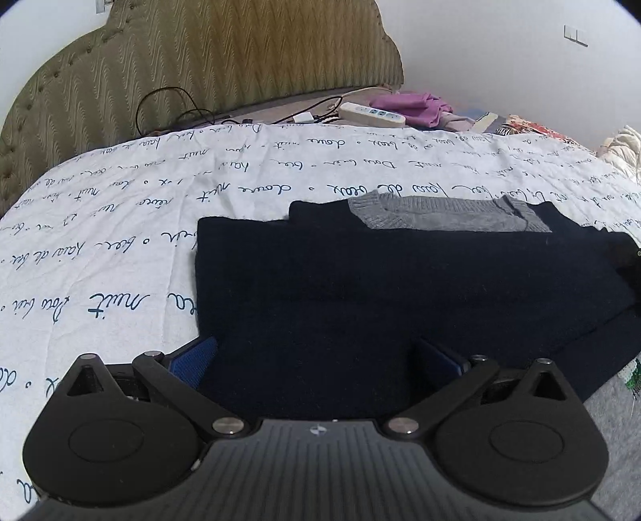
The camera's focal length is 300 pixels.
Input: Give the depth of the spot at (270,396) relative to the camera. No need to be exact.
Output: 5 in, roughly.
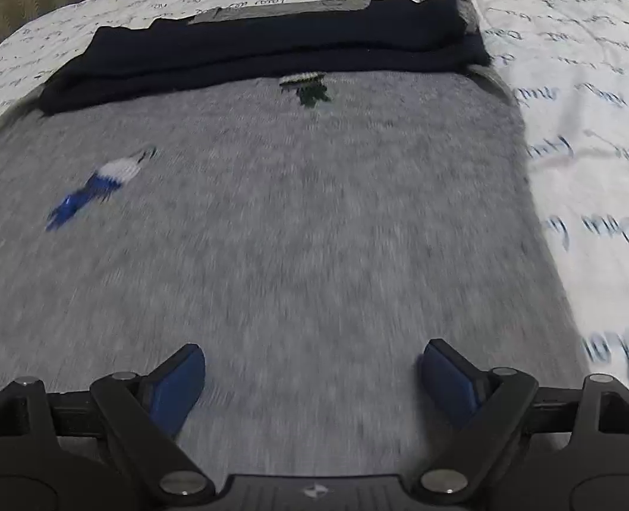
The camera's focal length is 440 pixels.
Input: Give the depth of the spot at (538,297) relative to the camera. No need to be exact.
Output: 6 in, roughly.
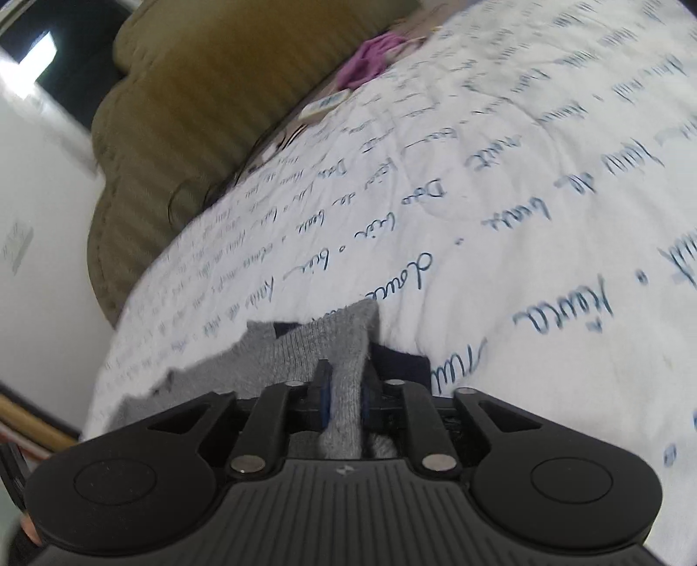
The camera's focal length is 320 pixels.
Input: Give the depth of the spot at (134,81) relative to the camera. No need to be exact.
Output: 29 in, roughly.
